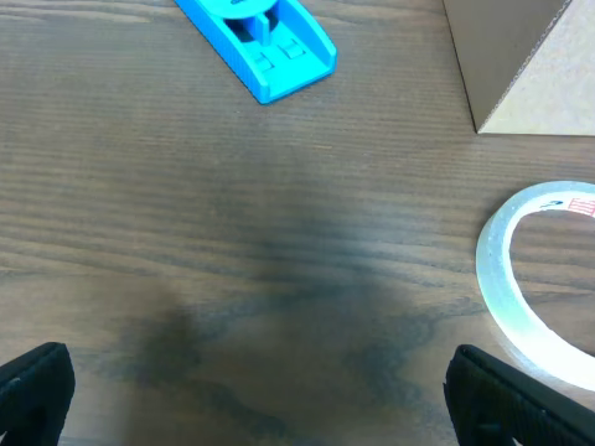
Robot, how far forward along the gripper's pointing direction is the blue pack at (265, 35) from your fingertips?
19.2 cm from the fingertips.

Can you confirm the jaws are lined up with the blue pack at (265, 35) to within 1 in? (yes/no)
no

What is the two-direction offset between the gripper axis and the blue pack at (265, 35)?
Move the gripper 0.6 cm to the right and 6.8 cm up.

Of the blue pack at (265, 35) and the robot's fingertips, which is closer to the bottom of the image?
The robot's fingertips are nearer the bottom of the image than the blue pack at (265, 35).

